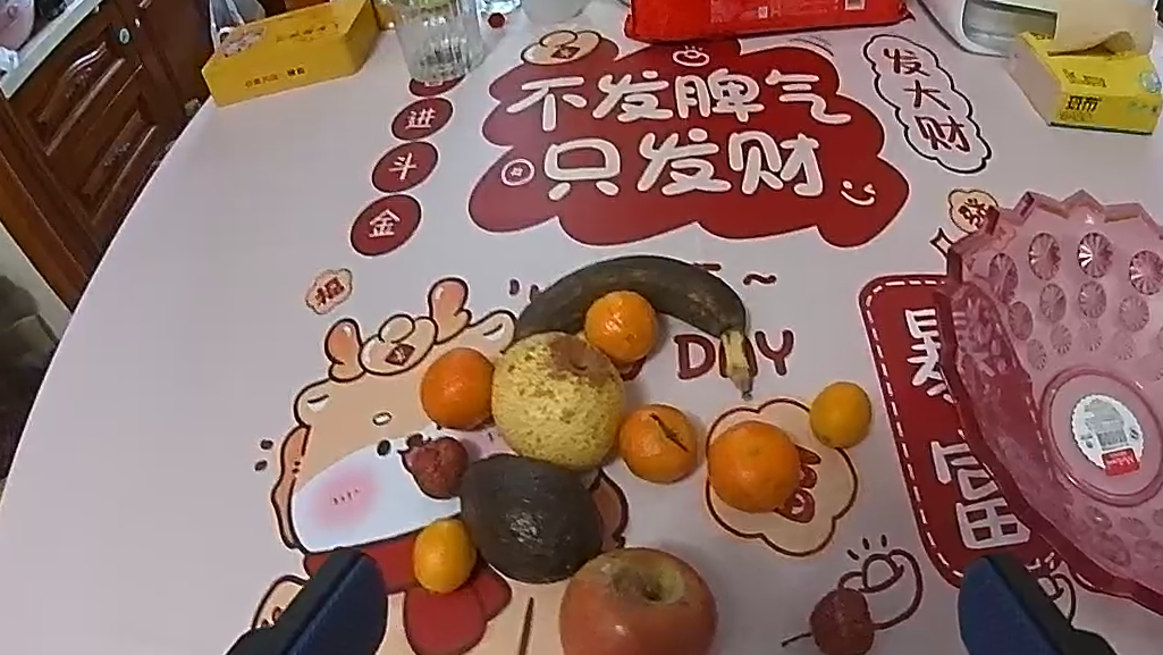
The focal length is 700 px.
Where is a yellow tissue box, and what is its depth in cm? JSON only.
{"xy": [1089, 90], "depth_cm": 51.0}
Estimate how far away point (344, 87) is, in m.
0.603
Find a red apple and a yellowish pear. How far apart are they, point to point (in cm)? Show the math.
Red apple: at (635, 622), depth ≈ 26.6 cm
Yellowish pear: at (556, 399), depth ≈ 32.4 cm
Gap across the image ≈ 9.5 cm
Depth gap = 32.4 - 26.6 = 5.8 cm
Straight-line distance = sqrt(gap across the image^2 + depth gap^2) = sqrt(9.5^2 + 5.8^2) = 11.1 cm
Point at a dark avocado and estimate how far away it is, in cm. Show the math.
Pixel: (528, 518)
Edges: (465, 525), (600, 510)
Span in the image = sqrt((600 - 465)^2 + (525 - 510)^2) = 136 px
Actual span ≈ 6.3 cm
Depth = focal length * actual span / span in the image = 700 * 6.3 / 136 = 32.4 cm
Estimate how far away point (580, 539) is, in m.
0.305
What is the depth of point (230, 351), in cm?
41.6
